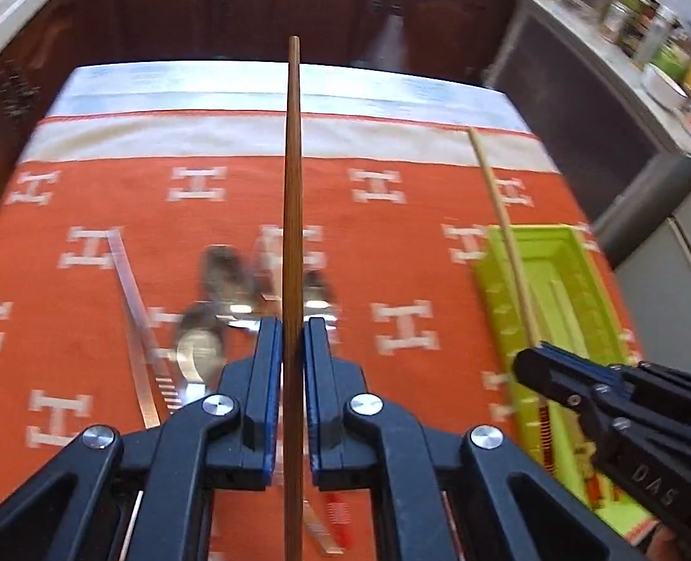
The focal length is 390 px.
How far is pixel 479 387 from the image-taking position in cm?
32.3

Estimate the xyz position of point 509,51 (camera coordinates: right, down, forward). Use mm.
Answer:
(536, -679, 1000)

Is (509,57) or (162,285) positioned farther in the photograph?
(509,57)

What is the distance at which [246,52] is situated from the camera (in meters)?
0.94

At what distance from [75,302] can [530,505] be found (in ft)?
1.09

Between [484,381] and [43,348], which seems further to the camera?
[484,381]

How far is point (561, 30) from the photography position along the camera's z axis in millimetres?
743

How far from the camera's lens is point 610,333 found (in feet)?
1.10

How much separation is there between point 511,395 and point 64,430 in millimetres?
365

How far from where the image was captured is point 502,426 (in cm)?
30.7

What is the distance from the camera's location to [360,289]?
1.129 feet

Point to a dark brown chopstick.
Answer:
[293,216]

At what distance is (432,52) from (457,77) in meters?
0.14

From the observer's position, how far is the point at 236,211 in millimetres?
356

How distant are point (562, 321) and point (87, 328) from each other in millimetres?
452

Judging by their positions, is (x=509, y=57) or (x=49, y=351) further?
(x=509, y=57)

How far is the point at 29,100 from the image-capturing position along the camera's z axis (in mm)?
477

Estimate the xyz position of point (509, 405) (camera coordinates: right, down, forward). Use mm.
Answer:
(147, 114, 319)
